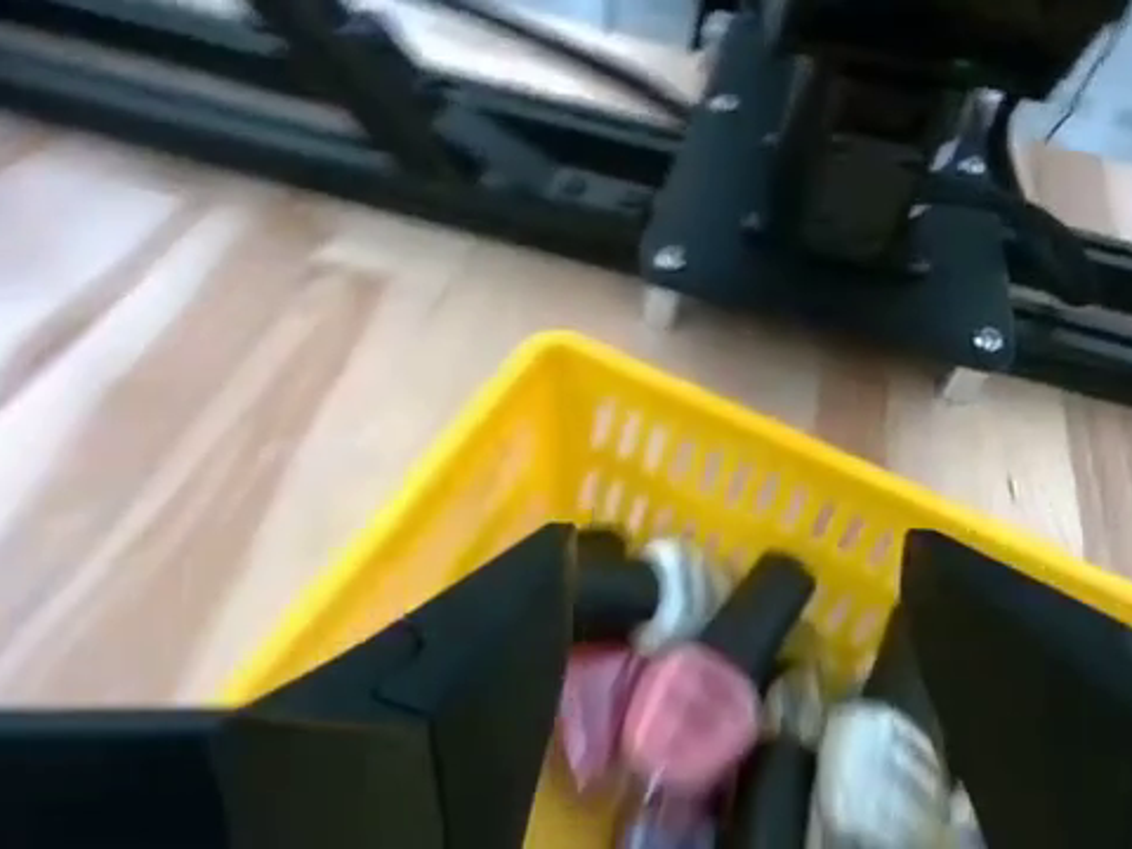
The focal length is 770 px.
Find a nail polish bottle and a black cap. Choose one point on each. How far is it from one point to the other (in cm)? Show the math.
Nail polish bottle: at (696, 699), depth: about 15.0 cm
Black cap: at (748, 628), depth: about 16.1 cm
Gap in the image plane: about 1.6 cm
Depth gap = 16.1 - 15.0 = 1.1 cm
Straight-line distance = sqrt(gap in the image plane^2 + depth gap^2) = sqrt(1.6^2 + 1.1^2) = 1.9 cm
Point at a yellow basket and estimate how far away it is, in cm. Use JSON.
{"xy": [590, 439], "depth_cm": 18.8}
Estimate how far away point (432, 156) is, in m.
0.26
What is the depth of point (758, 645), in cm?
15.9
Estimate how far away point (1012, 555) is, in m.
0.16
